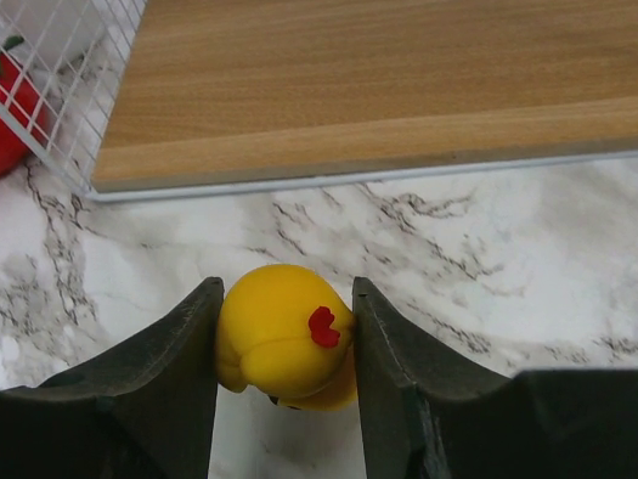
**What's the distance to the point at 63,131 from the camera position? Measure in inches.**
9.8 inches.

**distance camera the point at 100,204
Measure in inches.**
8.8 inches.

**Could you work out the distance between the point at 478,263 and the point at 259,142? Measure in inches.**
4.1 inches.

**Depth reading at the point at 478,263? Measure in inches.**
7.1 inches.

